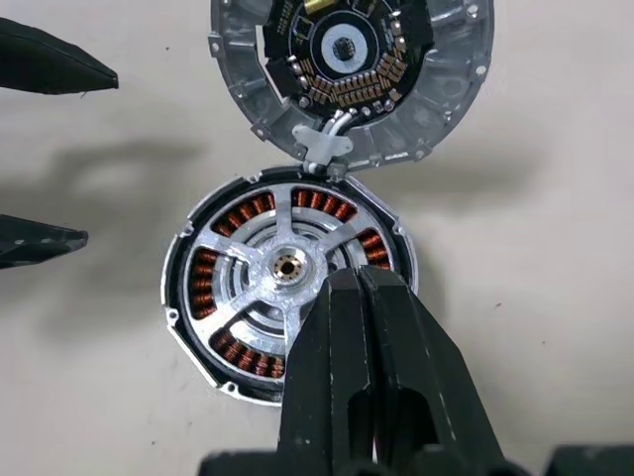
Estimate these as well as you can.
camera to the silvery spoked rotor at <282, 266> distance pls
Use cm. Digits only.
13.3
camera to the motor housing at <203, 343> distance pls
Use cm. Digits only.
13.0
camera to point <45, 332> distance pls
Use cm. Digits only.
16.1
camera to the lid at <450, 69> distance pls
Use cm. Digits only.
12.1
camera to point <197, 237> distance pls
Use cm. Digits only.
13.9
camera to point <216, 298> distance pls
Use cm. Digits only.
13.7
